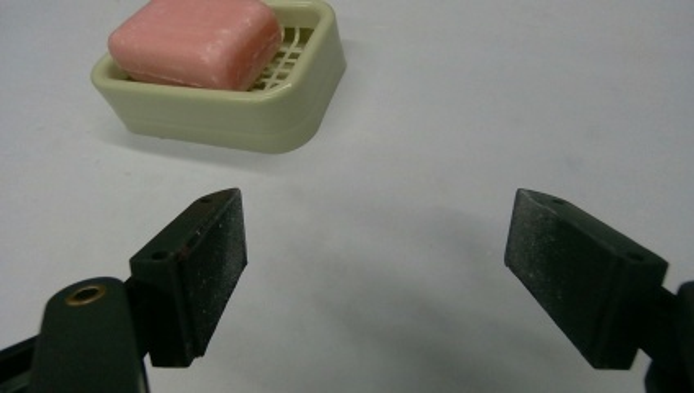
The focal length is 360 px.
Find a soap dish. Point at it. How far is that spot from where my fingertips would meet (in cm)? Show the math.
Where the fingertips would meet: at (374, 217), depth ≈ 11.2 cm
Soap dish: at (264, 118), depth ≈ 16.1 cm
Ahead = object depth - fingertip depth = 16.1 - 11.2 = 4.9 cm
Right of the fingertips ≈ -4.6 cm
Down from the fingertips ≈ -4.2 cm
Straight-line distance = √(ahead² + right² + down²) = √(4.9² + (-4.6)² + (-4.2)²) = 7.9 cm
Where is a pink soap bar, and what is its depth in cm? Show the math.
Position in the image: (189, 43)
Opposite edges: (108, 45), (279, 45)
Apparent size = 279 - 108 = 171 px
True size ≈ 8.4 cm
Distance = focal length × true size / apparent size = 360 × 8.4 / 171 = 17.7 cm
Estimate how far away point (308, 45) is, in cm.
17.2
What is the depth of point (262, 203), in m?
0.163
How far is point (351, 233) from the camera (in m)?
0.149
